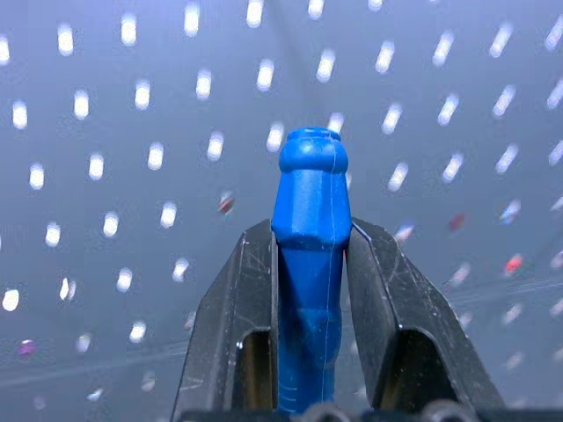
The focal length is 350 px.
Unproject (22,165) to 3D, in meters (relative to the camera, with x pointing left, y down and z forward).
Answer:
(0.096, -0.017, 0.128)

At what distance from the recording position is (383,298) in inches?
2.56

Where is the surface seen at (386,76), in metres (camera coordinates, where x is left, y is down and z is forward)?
(-0.042, -0.054, 0.137)

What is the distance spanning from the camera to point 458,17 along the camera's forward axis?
13.4 centimetres

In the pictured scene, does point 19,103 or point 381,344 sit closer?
point 381,344

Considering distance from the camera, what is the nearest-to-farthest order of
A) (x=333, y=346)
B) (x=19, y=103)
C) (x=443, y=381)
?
(x=443, y=381)
(x=333, y=346)
(x=19, y=103)

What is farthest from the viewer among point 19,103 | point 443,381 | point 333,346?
point 19,103

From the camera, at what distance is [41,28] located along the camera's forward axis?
124 mm

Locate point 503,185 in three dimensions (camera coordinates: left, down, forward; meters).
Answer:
(-0.093, -0.011, 0.144)

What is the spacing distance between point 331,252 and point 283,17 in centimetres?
9.7

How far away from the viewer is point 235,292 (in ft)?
0.223

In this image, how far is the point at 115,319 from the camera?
0.138 meters

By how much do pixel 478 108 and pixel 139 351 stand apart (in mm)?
170

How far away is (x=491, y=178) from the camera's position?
0.144m

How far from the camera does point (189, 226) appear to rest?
0.138 meters

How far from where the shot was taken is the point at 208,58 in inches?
5.20

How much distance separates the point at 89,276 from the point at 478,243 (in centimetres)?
16.0

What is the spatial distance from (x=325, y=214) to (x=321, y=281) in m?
0.017

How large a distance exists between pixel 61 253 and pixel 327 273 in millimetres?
106

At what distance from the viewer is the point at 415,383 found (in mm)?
61

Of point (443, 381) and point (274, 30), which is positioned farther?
point (274, 30)

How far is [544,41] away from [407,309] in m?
0.141

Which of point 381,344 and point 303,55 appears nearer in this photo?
point 381,344
